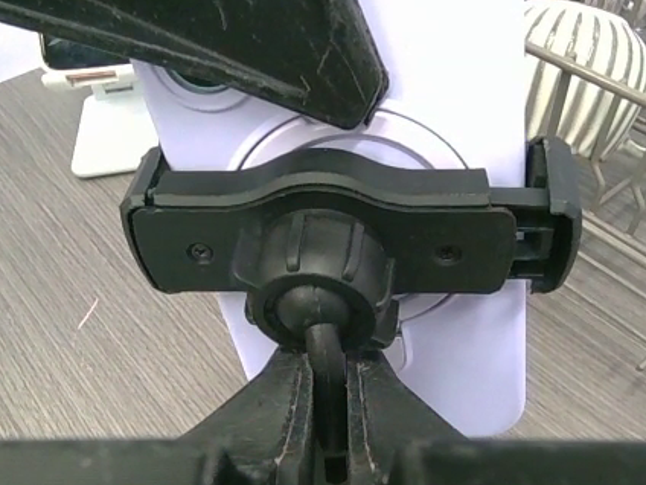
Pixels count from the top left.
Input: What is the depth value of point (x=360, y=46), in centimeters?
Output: Point (x=360, y=46) sits about 10.7 cm away.
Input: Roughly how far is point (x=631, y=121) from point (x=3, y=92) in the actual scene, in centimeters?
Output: 52.4 cm
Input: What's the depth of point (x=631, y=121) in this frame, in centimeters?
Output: 33.0 cm or so.
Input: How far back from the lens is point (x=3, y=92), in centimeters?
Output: Its depth is about 56.2 cm.
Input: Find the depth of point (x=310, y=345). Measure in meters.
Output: It's 0.112 m away.
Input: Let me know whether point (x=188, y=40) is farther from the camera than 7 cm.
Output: yes
